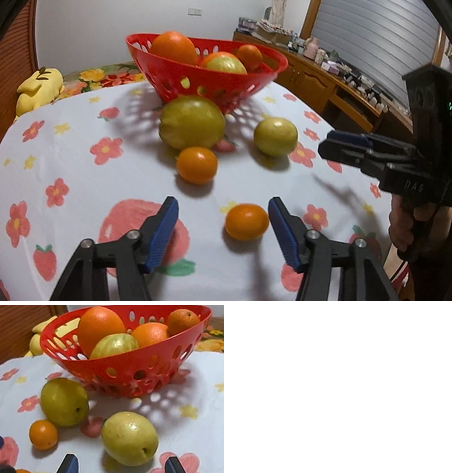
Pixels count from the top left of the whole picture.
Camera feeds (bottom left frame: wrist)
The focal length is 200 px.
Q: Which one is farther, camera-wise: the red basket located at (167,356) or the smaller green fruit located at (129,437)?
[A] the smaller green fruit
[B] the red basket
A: B
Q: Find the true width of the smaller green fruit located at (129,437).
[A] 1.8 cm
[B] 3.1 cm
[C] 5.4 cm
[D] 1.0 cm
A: C
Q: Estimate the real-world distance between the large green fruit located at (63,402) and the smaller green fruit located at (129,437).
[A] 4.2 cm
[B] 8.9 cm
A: B
